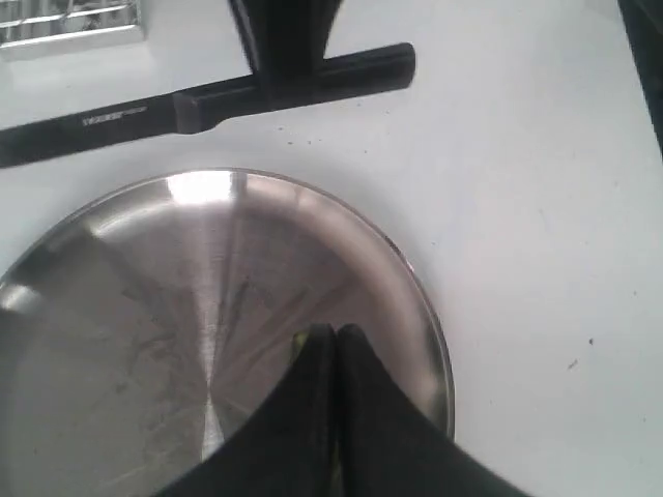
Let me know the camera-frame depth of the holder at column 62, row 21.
About 37.5cm.

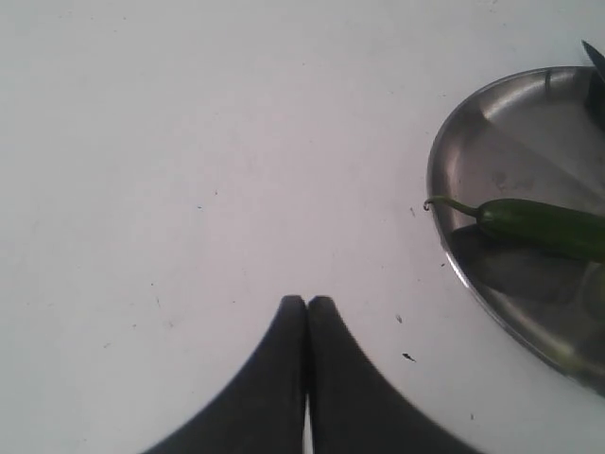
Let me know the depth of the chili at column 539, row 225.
About 27.7cm.

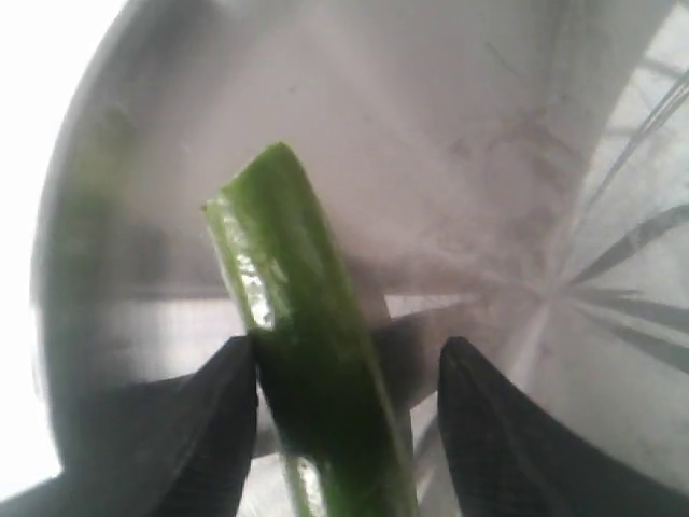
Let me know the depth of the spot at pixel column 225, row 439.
About 10.3cm.

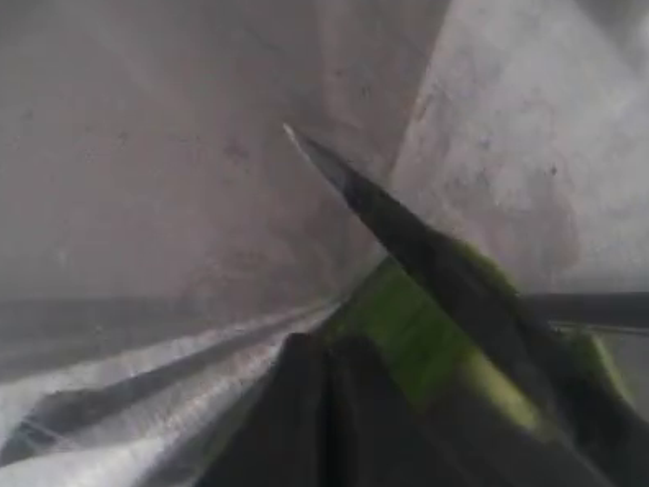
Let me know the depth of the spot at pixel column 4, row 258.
About 18.2cm.

